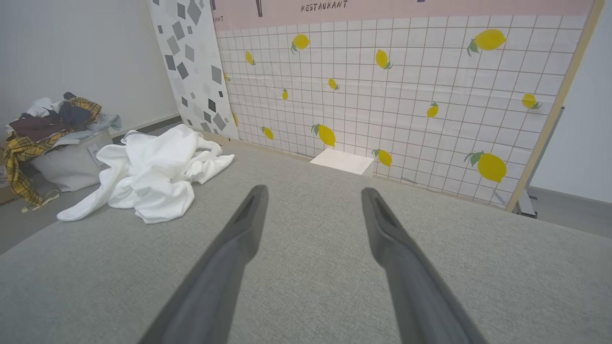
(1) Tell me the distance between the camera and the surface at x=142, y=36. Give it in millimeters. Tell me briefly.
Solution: Looks like 1585 mm.
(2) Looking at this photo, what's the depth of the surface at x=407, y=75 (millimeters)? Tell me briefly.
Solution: I'd say 734 mm.
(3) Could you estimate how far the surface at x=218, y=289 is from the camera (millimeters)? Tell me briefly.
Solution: Its depth is about 68 mm.
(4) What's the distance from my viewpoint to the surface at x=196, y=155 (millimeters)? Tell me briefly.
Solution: It's 442 mm away.
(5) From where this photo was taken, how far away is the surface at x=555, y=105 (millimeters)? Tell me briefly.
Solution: The camera is 573 mm from the surface at x=555, y=105.
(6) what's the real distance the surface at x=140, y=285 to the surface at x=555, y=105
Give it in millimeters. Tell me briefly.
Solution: Close to 921 mm.
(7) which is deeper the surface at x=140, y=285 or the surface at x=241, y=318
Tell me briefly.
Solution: Farther: the surface at x=140, y=285
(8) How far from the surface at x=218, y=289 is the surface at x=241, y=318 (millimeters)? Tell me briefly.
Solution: Just about 184 mm.
